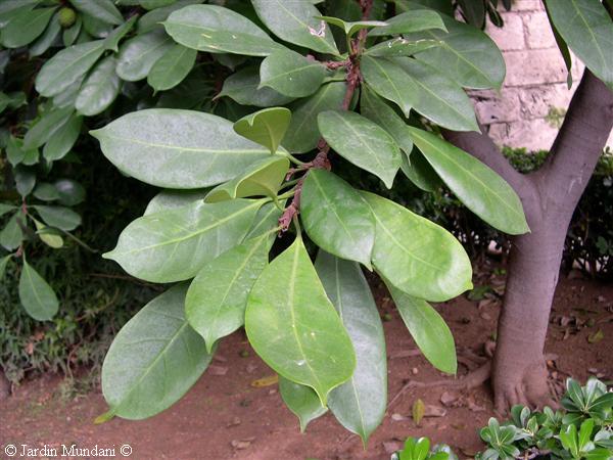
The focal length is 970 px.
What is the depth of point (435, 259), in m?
0.71
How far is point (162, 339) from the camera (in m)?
0.75
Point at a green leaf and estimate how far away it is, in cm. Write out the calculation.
Position in the image: (366, 342)
Edge pixels: (345, 261), (366, 441)
Apparent span = sqrt((366 - 345)^2 + (441 - 261)^2) = 181 px
Actual span ≈ 14.0 cm
Distance from the camera = focal length * actual span / apparent span = 970 * 14.0 / 181 = 75.0 cm
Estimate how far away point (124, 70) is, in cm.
92.3
